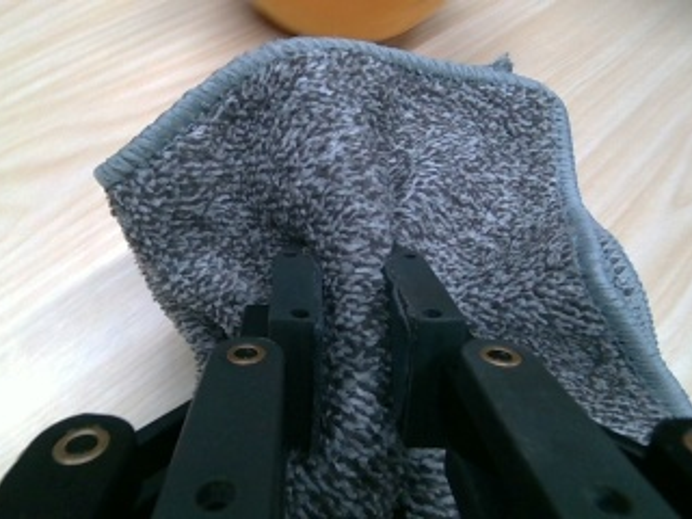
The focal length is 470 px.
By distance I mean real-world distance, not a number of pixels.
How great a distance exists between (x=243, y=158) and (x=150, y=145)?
0.02 metres

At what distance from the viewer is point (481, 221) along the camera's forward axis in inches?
5.73

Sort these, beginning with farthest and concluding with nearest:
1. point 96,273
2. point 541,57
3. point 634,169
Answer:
point 541,57 → point 634,169 → point 96,273

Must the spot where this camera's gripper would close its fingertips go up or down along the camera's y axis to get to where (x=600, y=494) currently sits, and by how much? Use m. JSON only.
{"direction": "down", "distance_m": 0.017}

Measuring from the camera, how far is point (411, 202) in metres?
0.14

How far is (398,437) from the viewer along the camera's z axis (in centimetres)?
8.8

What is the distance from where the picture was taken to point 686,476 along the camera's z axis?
2.32 inches

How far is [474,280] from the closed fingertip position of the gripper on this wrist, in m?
0.04

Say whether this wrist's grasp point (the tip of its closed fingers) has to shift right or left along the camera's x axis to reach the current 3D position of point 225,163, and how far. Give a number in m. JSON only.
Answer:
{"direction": "left", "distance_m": 0.029}

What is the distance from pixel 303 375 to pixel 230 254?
0.150 ft

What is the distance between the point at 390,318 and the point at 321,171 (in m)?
0.04

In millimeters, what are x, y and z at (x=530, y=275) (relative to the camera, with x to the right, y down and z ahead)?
(52, 5, 139)

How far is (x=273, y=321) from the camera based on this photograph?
7.7 centimetres

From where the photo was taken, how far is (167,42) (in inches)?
9.07

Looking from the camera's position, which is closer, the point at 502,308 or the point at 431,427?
the point at 431,427

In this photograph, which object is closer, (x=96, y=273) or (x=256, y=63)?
(x=256, y=63)

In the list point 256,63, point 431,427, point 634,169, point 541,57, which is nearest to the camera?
point 431,427

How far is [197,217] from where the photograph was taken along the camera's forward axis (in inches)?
4.42

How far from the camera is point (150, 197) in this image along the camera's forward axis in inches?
4.24

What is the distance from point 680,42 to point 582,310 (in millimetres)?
264

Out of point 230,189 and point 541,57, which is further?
point 541,57

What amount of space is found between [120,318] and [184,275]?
6.1 centimetres

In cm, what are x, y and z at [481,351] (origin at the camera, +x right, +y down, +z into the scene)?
(2.1, 1.4, 7.6)

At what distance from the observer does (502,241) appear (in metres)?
0.14

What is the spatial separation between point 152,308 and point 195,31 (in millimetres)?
159

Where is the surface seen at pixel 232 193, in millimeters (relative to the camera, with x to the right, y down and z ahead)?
(-28, -16, 113)

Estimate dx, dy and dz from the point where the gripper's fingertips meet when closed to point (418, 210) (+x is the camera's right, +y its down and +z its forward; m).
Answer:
(0.021, -0.021, 0.022)
